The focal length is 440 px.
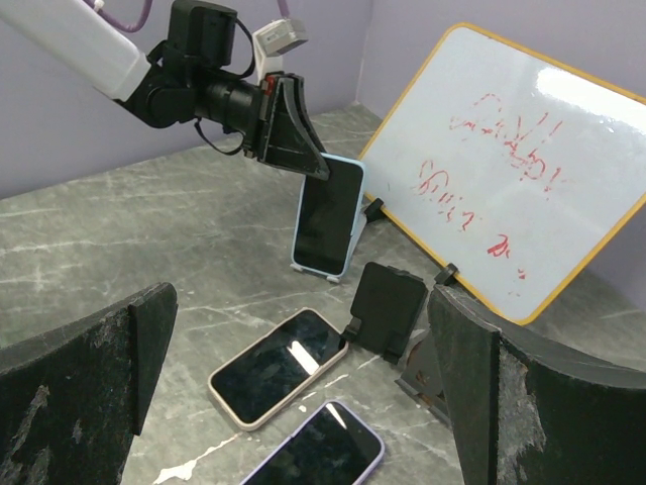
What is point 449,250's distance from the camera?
0.575 m

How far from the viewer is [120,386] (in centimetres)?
10.9

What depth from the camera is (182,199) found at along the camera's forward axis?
2.232 feet

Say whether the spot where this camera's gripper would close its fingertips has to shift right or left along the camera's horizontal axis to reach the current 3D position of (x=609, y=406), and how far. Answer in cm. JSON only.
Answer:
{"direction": "right", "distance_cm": 4.5}

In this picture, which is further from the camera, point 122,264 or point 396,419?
point 122,264

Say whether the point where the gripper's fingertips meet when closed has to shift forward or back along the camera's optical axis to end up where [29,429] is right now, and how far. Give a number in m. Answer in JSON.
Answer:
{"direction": "back", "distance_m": 0.075}

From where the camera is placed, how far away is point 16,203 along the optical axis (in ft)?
2.134

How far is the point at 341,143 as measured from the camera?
2.701ft

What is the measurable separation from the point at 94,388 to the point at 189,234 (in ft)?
1.799

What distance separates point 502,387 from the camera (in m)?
0.090

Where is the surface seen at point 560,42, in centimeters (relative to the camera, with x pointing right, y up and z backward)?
(30.8, 25.8, -56.4)

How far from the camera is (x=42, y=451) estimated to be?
0.256 feet

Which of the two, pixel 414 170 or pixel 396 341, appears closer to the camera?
pixel 396 341

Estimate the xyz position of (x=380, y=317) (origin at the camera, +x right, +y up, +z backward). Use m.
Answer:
(0.063, -0.083, -0.484)

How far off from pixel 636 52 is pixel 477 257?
29.1 cm

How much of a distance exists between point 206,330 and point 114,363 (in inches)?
16.66

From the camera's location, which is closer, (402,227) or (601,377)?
(601,377)

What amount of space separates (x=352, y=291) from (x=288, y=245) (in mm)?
119

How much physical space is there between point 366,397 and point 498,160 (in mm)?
333

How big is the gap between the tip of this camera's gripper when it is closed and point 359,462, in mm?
322

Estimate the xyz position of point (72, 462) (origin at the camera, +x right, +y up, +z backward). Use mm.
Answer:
(-51, -44, -88)

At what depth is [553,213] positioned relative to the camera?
1.651 ft

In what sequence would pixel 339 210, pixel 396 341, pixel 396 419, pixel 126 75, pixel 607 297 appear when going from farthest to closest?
pixel 607 297
pixel 339 210
pixel 396 341
pixel 396 419
pixel 126 75

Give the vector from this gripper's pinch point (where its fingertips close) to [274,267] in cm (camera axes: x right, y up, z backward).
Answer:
(-5.9, -1.5, -44.2)

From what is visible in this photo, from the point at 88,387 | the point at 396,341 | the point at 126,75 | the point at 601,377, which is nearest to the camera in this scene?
the point at 601,377

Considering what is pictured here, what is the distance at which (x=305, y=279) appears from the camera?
1.899 ft

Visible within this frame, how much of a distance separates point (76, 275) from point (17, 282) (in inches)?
2.76
